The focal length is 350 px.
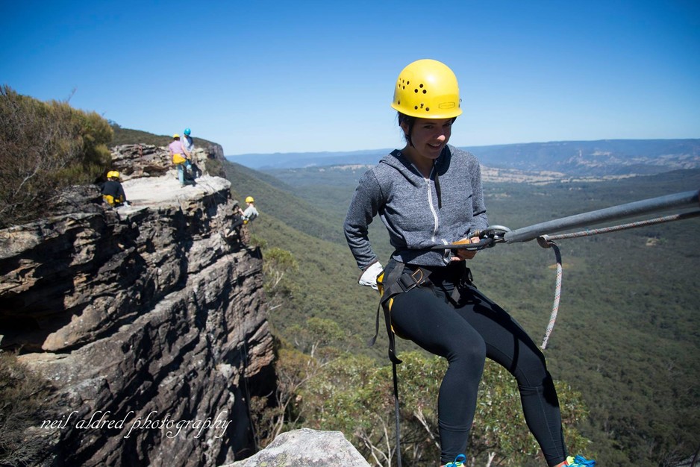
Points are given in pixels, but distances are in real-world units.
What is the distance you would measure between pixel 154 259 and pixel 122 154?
754 cm

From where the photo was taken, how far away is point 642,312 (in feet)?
235

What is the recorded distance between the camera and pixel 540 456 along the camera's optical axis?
9242 mm

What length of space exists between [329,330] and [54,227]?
73.3 ft

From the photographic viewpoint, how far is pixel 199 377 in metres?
9.59

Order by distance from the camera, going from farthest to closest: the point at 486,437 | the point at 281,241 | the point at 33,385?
the point at 281,241, the point at 486,437, the point at 33,385

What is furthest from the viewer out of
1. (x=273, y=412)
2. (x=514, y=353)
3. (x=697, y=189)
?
(x=273, y=412)

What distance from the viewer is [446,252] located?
2.33 m

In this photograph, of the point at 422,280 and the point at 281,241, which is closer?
the point at 422,280

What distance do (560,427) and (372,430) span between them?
11998 mm

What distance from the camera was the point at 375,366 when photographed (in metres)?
18.0

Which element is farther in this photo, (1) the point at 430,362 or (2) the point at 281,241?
(2) the point at 281,241

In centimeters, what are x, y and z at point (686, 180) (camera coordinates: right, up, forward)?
(7309, 1160, 7538)

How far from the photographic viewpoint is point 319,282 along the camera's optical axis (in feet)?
173

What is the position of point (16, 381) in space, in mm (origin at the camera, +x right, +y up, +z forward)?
(-5166, -2291, 5363)

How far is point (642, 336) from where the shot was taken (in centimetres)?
6172

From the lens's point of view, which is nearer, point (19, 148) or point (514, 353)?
point (514, 353)

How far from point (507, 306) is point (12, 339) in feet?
244

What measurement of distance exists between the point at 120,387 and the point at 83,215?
3363 mm

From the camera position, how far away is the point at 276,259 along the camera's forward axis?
78.3 ft

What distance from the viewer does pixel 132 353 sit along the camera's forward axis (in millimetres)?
7160

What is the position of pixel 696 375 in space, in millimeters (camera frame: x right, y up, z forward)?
(42522, -17439, 42531)

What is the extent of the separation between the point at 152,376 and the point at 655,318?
87902 mm
